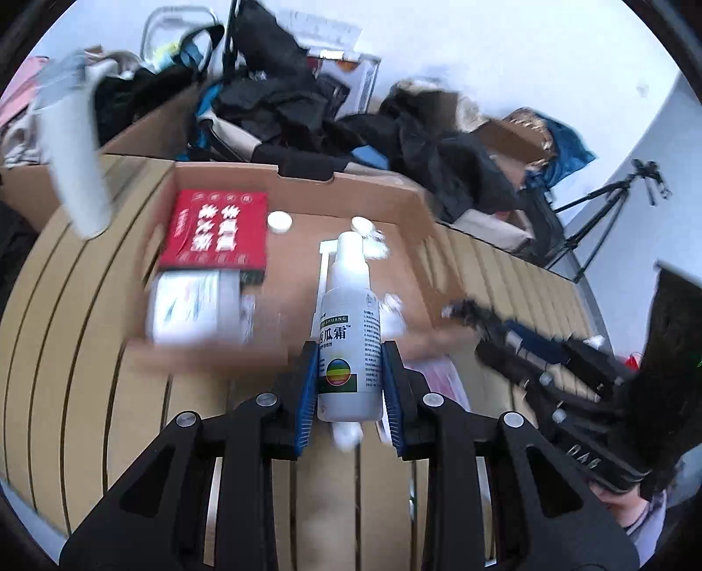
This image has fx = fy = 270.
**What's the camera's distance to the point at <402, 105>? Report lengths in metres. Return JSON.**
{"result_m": 0.622}

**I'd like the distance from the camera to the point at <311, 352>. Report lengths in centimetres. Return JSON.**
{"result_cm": 10.7}

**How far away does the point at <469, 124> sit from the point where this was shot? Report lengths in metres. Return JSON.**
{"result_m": 0.491}

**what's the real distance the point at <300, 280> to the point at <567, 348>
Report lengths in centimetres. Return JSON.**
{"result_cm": 26.0}

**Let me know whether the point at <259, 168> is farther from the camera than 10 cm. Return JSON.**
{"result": true}

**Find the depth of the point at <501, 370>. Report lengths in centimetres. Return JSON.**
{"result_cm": 13.5}

